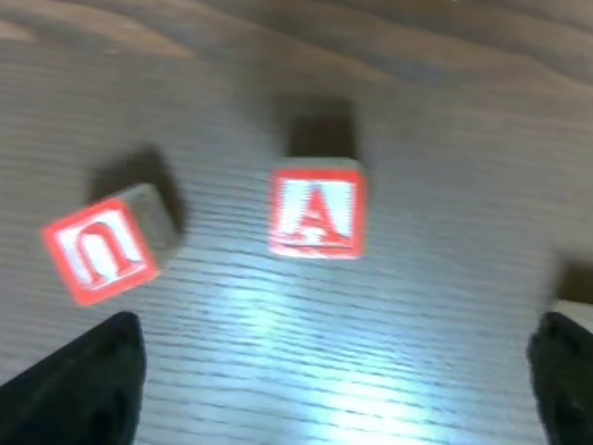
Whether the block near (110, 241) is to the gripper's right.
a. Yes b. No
b
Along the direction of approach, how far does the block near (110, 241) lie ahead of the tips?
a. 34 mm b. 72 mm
b
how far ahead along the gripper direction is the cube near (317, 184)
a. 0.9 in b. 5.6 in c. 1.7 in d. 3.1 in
d
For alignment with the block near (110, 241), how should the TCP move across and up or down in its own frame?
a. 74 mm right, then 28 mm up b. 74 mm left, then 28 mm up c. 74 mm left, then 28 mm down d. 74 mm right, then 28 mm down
c
